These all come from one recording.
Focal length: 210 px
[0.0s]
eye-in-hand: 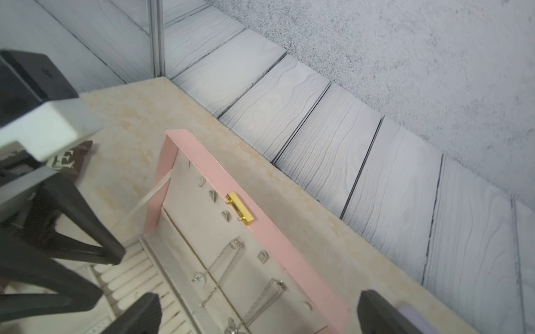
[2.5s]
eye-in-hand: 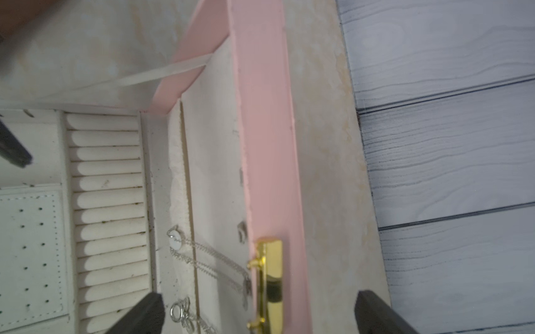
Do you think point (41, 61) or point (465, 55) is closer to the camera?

point (41, 61)

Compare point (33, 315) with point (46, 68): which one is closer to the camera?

point (33, 315)

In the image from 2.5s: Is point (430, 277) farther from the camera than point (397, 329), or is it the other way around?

point (430, 277)

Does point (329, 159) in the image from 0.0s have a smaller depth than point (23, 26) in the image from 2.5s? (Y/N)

N

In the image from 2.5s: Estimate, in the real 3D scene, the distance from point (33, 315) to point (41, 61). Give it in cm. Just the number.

24.4

